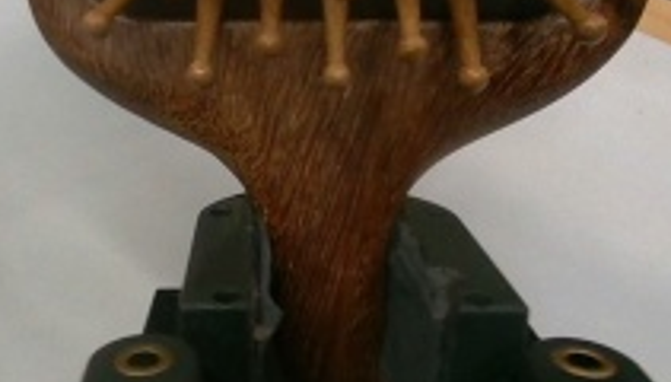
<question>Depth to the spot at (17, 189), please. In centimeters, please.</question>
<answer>Estimated at 26 cm.</answer>
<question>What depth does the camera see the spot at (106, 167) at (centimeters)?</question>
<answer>Close to 28 cm.</answer>
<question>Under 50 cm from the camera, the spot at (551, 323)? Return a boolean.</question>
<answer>true</answer>
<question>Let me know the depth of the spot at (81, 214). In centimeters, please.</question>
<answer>26 cm, roughly.</answer>
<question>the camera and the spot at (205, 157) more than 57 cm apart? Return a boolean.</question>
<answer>false</answer>
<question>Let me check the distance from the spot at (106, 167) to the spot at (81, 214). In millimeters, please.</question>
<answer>Best guess: 28 mm.</answer>
